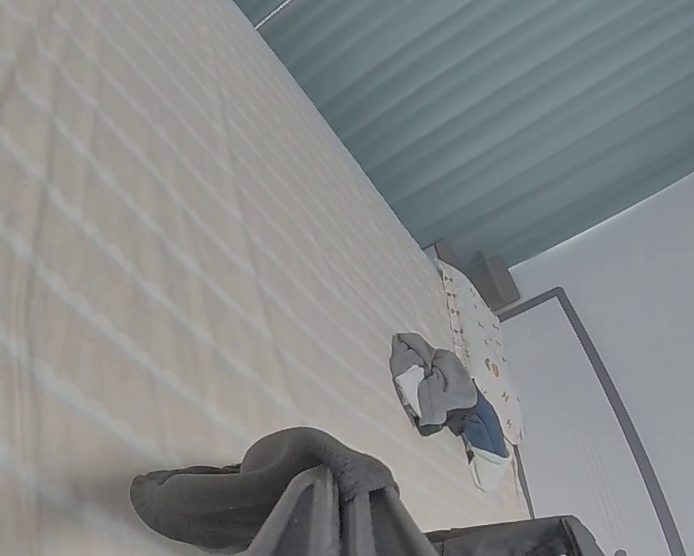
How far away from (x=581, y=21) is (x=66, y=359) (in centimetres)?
192.5

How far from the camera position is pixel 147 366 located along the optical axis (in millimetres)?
362

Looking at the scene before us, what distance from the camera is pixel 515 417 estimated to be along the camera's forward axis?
4.594ft

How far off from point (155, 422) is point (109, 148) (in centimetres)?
32.2

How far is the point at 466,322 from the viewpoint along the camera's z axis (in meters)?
1.480

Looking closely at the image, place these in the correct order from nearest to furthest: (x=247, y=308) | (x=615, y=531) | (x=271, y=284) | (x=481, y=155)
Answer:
1. (x=247, y=308)
2. (x=271, y=284)
3. (x=615, y=531)
4. (x=481, y=155)

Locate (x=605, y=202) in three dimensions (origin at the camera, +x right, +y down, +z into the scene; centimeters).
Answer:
(132.2, -37.9, 187.5)

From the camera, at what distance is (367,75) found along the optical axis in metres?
1.542

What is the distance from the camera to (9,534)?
0.196 meters

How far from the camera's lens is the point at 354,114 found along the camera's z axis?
164.4 centimetres

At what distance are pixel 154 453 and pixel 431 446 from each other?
66.3 cm

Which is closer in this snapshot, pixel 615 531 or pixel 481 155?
pixel 615 531

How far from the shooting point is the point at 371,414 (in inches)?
27.38

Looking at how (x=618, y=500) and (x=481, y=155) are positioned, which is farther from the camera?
(x=481, y=155)

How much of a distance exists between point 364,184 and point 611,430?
1.231m

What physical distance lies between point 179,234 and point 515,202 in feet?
5.819

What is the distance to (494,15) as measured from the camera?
1368 mm

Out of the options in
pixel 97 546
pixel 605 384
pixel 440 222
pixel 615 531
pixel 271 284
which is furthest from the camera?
pixel 440 222

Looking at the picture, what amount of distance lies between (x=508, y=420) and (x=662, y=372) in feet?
1.990

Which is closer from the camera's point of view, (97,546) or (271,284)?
(97,546)

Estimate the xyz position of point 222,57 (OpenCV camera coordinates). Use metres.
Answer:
(-0.287, -0.508, 0.852)

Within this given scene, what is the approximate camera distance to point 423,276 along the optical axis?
1.485 m

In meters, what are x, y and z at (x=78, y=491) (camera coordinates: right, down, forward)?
(-0.200, 0.161, 0.252)
